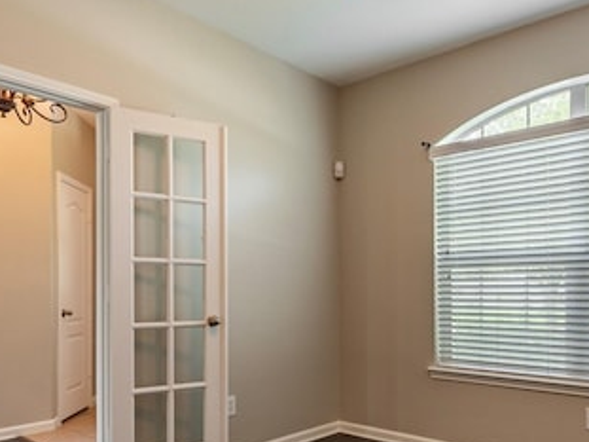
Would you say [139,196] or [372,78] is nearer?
[139,196]

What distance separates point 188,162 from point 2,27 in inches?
42.3

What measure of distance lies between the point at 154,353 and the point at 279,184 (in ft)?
5.12

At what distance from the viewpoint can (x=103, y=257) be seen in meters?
2.85

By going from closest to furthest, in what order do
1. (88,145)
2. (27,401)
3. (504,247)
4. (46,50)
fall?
(46,50) → (504,247) → (27,401) → (88,145)

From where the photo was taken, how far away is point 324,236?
166 inches

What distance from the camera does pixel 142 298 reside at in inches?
116

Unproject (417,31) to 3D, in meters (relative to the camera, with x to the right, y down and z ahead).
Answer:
(0.79, -1.17, 3.54)

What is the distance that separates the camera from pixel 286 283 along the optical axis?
3.85 metres

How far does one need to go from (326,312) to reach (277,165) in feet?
3.90

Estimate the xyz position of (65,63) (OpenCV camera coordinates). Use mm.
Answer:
(-1155, -771, 2848)

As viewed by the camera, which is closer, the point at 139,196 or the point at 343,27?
the point at 139,196

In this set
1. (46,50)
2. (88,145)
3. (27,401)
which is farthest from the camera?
(88,145)

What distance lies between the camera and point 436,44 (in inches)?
146

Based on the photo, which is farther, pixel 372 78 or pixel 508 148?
pixel 372 78

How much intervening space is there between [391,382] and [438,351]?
0.46 meters

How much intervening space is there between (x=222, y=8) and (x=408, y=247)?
198 centimetres

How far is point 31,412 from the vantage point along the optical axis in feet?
13.6

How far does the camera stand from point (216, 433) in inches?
119

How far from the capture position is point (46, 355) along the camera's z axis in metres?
4.34

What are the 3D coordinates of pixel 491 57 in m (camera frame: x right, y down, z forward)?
(1.28, -1.03, 3.59)

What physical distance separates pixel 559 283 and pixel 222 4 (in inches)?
103

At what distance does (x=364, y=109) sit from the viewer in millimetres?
4290
